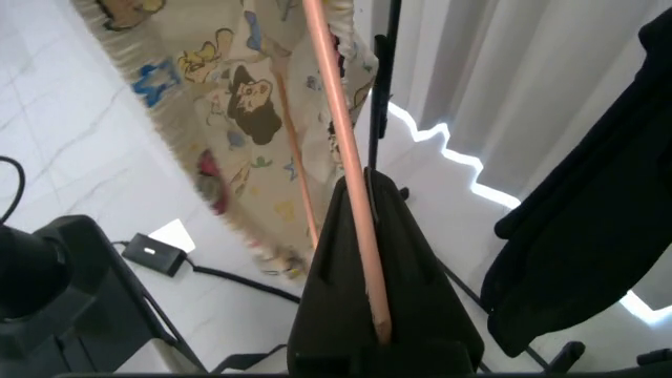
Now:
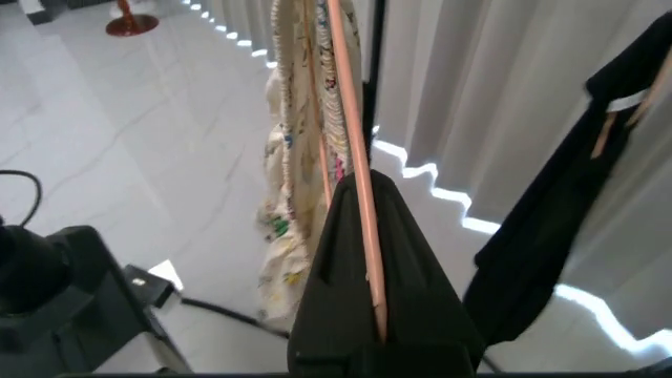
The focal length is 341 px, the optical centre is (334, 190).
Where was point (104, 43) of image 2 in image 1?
out of view
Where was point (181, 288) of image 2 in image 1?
[193, 255]
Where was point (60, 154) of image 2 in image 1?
[58, 119]
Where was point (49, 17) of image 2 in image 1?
out of view
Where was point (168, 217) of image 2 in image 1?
[174, 184]
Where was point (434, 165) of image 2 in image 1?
[445, 125]
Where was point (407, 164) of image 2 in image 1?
[419, 127]
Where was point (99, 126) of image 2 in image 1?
[95, 87]
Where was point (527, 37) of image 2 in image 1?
out of view
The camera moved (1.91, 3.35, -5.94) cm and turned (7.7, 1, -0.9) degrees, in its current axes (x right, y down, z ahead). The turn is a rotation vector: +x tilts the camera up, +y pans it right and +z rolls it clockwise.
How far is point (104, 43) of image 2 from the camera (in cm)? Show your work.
In image 1: out of view, so can't triangulate
Depth by eye ≈ 234.4 cm
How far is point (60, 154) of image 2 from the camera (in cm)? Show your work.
In image 1: (58, 119)
Lens distortion: too large to triangulate
Depth by eye ≈ 168.4 cm
